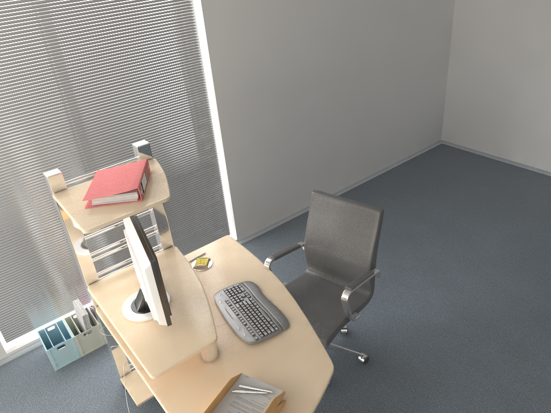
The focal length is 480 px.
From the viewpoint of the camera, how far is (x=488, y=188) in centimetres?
490

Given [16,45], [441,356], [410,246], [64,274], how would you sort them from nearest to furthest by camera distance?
[16,45] < [441,356] < [64,274] < [410,246]

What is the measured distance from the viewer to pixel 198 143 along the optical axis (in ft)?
12.6

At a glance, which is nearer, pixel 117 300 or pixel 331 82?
pixel 117 300

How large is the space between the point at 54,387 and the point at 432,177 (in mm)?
4064

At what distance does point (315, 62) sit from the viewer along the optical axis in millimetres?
4224

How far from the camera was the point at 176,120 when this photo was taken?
3.66m

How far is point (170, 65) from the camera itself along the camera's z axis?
11.4ft

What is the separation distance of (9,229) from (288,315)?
78.6 inches

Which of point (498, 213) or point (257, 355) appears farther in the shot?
point (498, 213)

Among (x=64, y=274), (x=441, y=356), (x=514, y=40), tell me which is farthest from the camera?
(x=514, y=40)

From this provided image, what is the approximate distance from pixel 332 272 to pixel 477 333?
1.11 meters

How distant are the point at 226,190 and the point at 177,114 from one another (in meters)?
0.84

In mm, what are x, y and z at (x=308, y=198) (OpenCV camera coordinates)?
(334, -79, 4812)

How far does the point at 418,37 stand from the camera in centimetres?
498

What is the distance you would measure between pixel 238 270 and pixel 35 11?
1949 millimetres

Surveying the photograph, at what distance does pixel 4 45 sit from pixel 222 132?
1618mm

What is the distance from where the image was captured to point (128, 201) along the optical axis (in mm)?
2193

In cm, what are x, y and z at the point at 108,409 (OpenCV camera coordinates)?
(-104, 127, 298)

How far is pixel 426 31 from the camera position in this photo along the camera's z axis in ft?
16.5

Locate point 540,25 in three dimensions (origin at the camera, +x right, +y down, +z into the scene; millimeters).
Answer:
(2536, -1733, 4567)

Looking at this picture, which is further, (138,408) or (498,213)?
(498,213)

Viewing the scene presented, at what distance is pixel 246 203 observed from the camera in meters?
4.31
